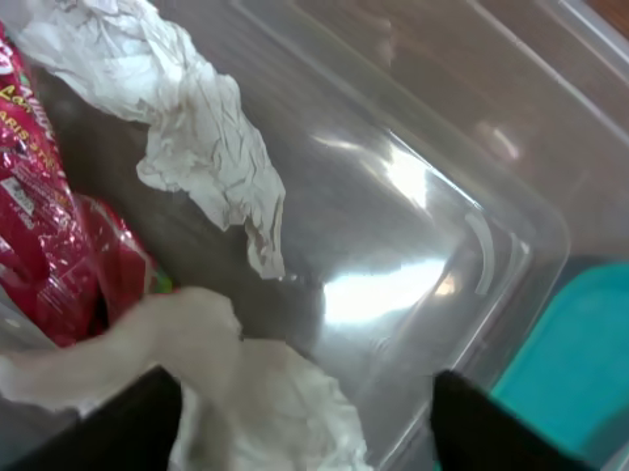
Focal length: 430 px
Where does the red snack wrapper seen at x=5, y=170 sit laterally compared with the fingertips?
(a) left by 0.107 m
(b) right by 0.107 m

a

Using the camera on my hand, how far up or down is the red snack wrapper seen at x=5, y=170 from where I point?
(a) up by 0.027 m
(b) down by 0.027 m

a

Compared with the jaws, is the teal tray seen at x=621, y=342 on the left or the right?
(a) left
(b) right

b

What forward distance along the gripper's axis separates the fingertips from the red snack wrapper seen at x=5, y=170?
(a) 0.075 m
(b) 0.044 m

a

How far does the hand need to go straight ahead to be even with the teal tray seen at x=621, y=342?
(a) 0.199 m
(b) 0.092 m

b

